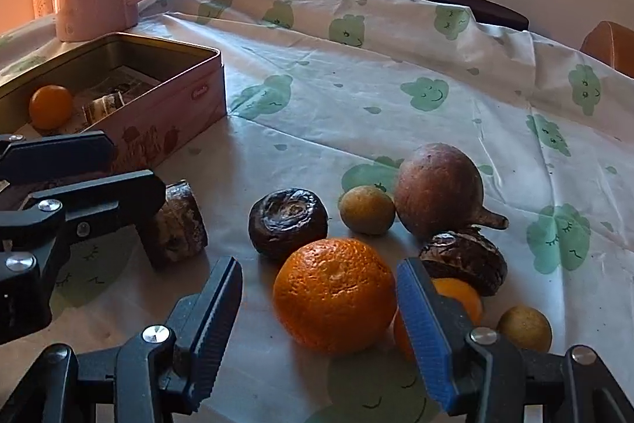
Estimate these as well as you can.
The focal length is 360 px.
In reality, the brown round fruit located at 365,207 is three centimetres wide.
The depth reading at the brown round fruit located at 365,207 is seventeen centimetres.
